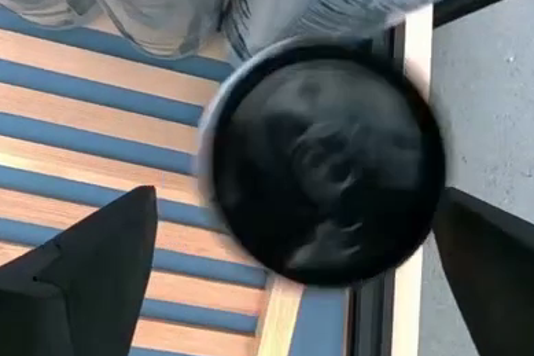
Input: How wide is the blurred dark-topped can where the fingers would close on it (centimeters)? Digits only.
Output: 5.0
